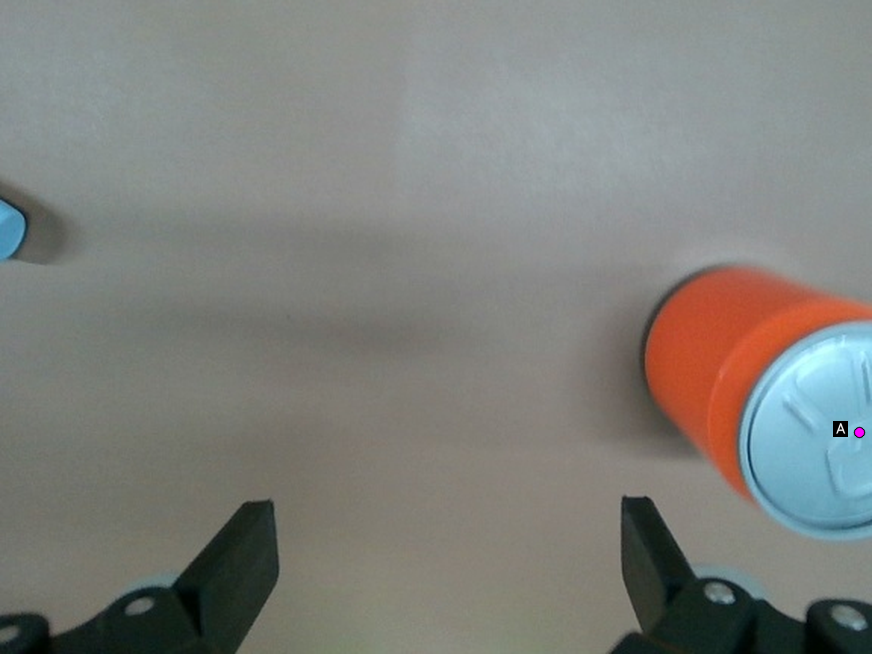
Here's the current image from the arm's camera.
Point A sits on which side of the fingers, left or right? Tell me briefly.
The answer is right.
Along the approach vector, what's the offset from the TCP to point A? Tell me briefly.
Around 0.238 m forward.
